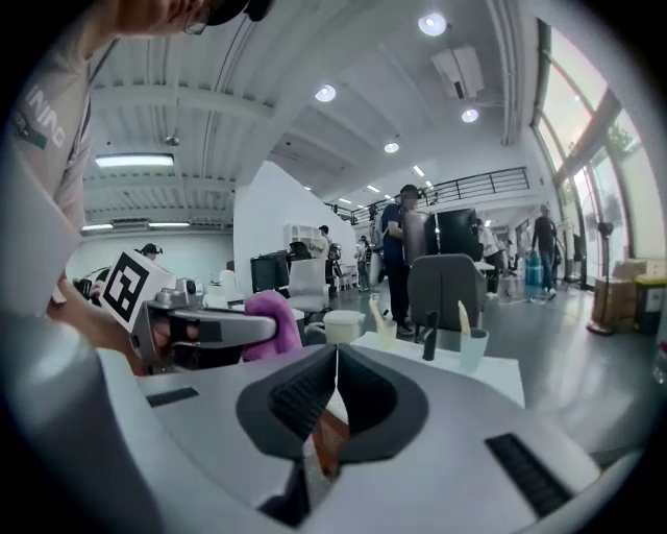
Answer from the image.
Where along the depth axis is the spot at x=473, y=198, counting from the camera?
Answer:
4.042 metres.
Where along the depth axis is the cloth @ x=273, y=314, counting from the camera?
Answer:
0.161 metres.
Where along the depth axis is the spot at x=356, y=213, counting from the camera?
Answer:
7.981 metres.
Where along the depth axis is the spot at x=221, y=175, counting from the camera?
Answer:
2.334 metres.
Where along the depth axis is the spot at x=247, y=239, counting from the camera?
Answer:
2.677 metres.
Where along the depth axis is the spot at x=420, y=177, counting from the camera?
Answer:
5.658 metres.
